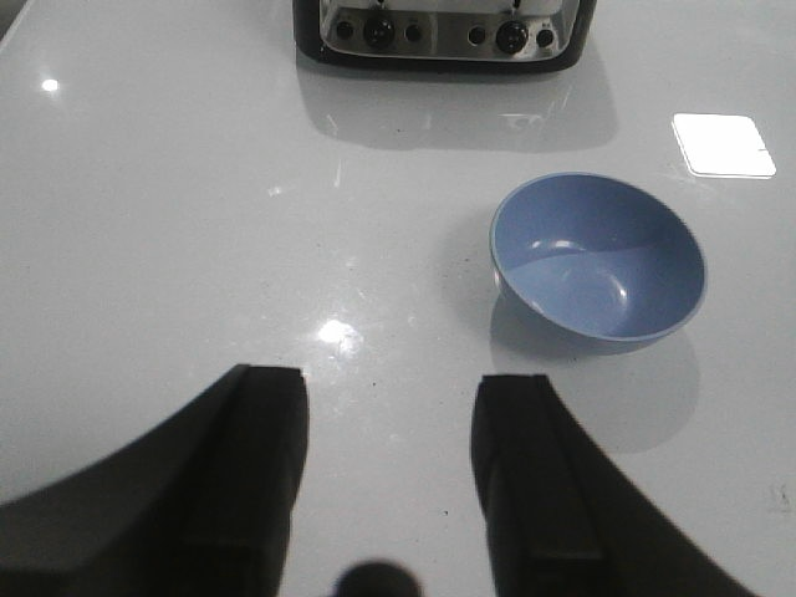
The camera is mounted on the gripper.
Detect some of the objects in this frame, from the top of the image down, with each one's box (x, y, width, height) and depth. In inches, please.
silver toaster: [294, 0, 302, 72]; 21.0 in
blue bowl: [490, 173, 215, 179]; 17.3 in

